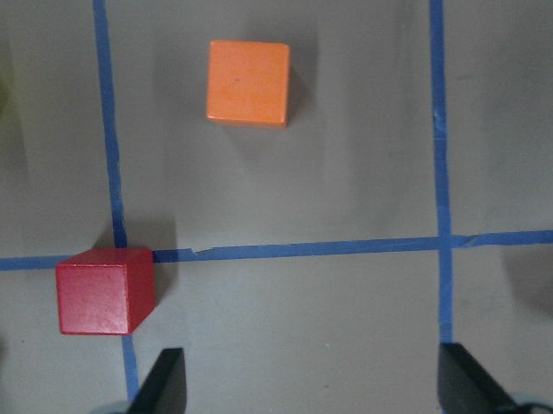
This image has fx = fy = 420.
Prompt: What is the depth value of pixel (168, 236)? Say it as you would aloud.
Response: Thirty-two centimetres

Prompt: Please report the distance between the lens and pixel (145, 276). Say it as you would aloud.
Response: Thirty centimetres

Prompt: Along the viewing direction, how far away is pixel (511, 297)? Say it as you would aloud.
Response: Thirty-one centimetres

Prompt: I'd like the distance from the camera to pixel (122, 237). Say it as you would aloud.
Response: Thirty-two centimetres

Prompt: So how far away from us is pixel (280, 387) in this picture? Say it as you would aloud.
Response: Thirty-three centimetres

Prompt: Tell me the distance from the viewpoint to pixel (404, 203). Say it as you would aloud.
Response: Thirty-one centimetres

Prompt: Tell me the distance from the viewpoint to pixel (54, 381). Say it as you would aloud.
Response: Thirty-three centimetres

